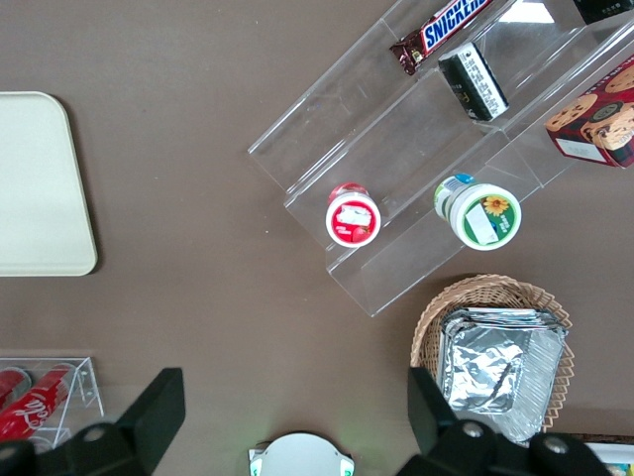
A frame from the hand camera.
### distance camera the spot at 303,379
Around 648 mm.

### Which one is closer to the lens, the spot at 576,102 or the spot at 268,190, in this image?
The spot at 576,102.

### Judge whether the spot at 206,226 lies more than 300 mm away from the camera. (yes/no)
Yes.

